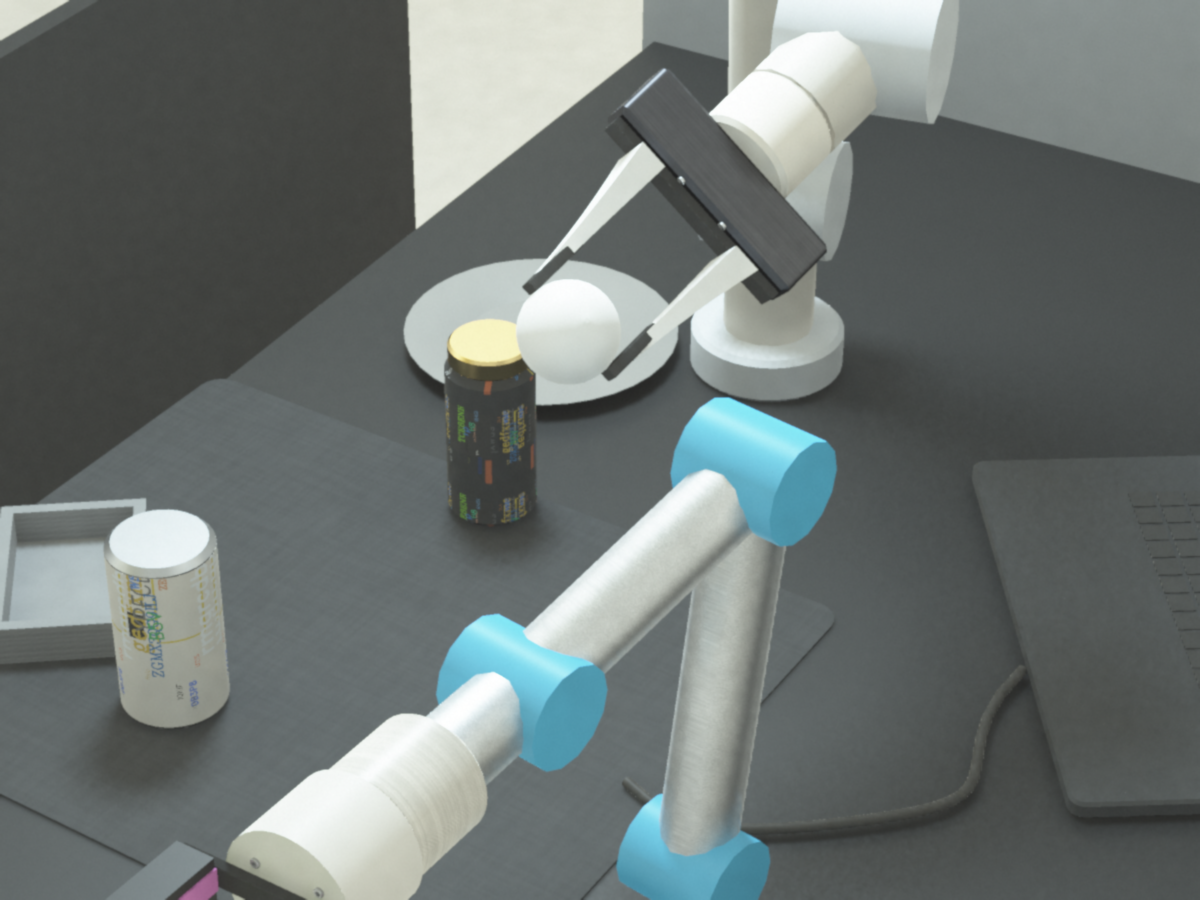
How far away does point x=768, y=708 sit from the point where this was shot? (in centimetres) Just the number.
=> 168
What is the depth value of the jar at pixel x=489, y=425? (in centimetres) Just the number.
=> 178
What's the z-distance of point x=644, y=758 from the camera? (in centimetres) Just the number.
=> 164
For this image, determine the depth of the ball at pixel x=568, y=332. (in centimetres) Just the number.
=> 146
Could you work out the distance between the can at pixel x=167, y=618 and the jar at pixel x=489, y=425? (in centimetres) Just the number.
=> 28
